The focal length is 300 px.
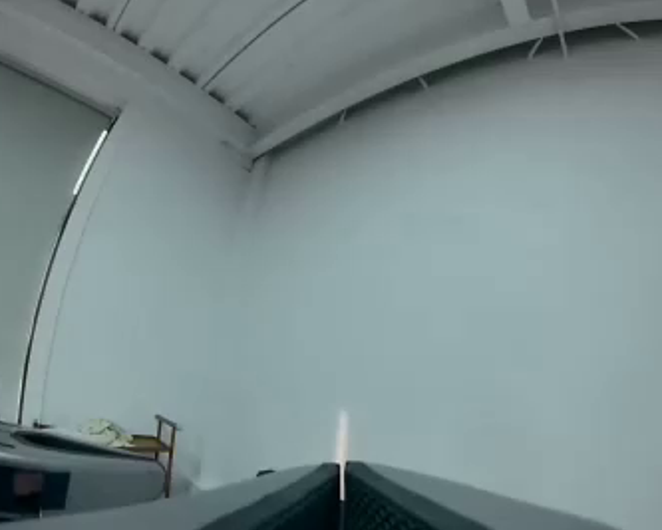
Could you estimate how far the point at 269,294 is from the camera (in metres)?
1.685

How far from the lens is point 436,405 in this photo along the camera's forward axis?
0.920m

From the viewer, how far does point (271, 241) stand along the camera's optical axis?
186.7 centimetres

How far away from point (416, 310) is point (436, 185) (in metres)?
0.572

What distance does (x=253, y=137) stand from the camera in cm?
222.1

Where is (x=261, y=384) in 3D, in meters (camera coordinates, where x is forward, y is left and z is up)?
(1.457, 0.366, -0.613)

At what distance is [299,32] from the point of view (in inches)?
60.35

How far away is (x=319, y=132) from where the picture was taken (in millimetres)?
2041

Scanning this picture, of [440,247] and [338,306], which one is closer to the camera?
[440,247]

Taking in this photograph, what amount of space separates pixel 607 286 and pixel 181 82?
2.524 m

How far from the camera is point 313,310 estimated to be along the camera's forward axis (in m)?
1.433

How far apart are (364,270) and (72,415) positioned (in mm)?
1611

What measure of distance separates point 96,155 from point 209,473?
1963 millimetres

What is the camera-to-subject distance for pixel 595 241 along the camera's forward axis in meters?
0.805

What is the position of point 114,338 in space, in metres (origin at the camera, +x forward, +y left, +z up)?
(1.359, 1.146, -0.355)

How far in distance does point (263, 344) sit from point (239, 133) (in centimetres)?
154.5

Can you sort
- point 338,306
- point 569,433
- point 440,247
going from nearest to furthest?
1. point 569,433
2. point 440,247
3. point 338,306

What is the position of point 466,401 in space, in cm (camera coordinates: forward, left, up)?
(86.7, -44.7, -44.3)

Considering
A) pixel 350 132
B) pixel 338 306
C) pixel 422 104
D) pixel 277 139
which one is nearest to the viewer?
pixel 338 306

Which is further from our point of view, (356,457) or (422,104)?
(422,104)

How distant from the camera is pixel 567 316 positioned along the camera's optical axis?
30.77 inches

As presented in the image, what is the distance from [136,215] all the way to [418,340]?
5.367 feet

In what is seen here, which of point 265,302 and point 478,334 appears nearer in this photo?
point 478,334
